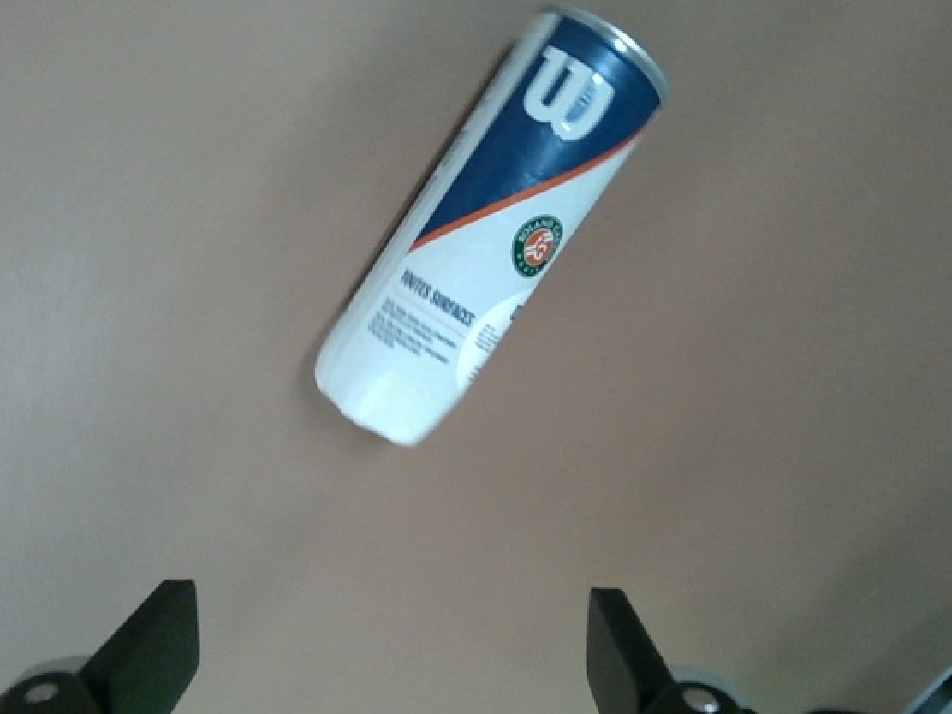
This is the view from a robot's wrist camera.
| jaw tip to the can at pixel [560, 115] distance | 226 millimetres. |
